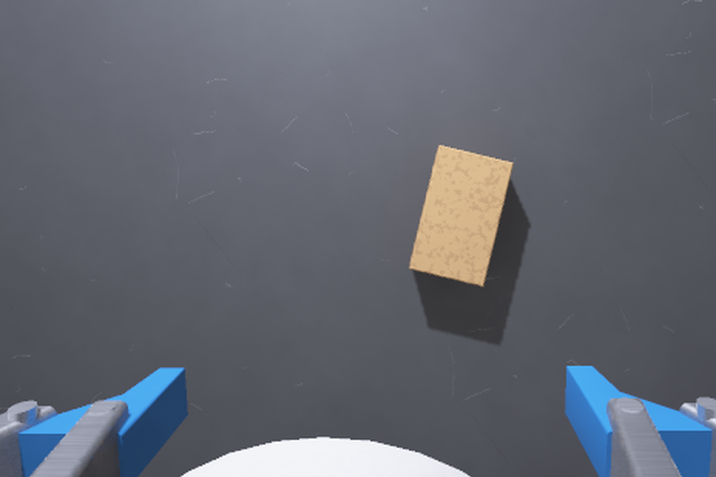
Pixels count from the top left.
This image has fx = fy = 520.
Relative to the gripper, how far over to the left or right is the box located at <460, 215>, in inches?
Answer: Right 1.4 inches.
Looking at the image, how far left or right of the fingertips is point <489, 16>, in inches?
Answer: Right 2.2 inches.
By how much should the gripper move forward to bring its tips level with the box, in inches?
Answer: 7.5 inches.
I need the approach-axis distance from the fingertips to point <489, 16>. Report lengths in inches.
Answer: 9.3 inches.
